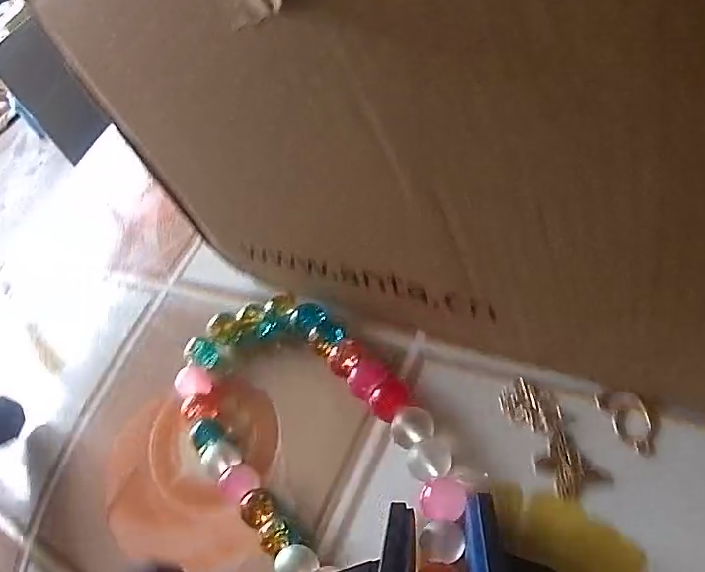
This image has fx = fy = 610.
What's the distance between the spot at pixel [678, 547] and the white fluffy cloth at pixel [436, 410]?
white fluffy cloth not visible
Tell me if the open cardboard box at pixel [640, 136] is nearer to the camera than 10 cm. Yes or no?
yes
